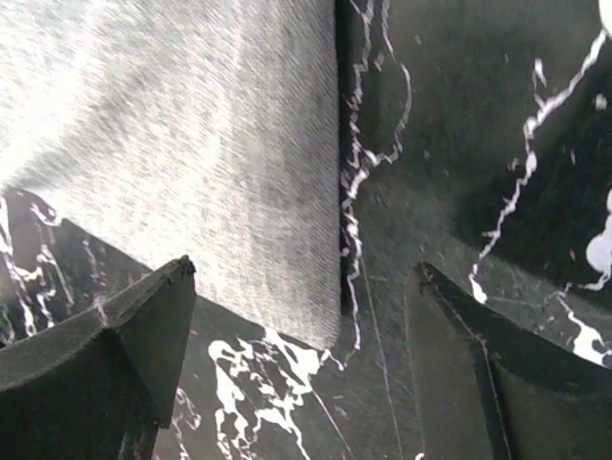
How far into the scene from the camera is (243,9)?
148 mm

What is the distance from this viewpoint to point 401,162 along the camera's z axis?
16.0 cm

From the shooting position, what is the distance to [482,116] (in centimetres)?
13.9

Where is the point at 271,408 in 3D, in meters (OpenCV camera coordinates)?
(-0.016, 0.082, 0.271)

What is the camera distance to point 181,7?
161 millimetres

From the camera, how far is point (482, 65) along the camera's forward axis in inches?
5.24

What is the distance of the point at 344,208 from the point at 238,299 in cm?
5.2

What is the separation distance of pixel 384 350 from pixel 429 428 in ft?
0.278

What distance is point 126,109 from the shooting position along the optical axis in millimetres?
203

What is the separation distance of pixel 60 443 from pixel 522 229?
116 millimetres

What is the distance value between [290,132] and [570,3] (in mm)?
79

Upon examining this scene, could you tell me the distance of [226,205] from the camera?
193 millimetres

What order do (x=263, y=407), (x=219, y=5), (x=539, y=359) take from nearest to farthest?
(x=539, y=359)
(x=219, y=5)
(x=263, y=407)

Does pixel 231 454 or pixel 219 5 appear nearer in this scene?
pixel 219 5

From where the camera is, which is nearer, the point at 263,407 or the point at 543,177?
the point at 543,177

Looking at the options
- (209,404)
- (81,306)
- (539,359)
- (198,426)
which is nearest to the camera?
(539,359)

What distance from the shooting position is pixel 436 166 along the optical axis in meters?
0.154

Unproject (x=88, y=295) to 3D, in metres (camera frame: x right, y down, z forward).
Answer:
(-0.128, 0.038, 0.344)

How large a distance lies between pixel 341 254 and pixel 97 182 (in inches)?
4.49

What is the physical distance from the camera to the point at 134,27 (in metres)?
0.174

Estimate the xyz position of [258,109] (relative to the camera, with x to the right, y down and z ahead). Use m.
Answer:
(-0.014, -0.034, 0.163)

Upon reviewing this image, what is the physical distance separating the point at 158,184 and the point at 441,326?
0.465ft
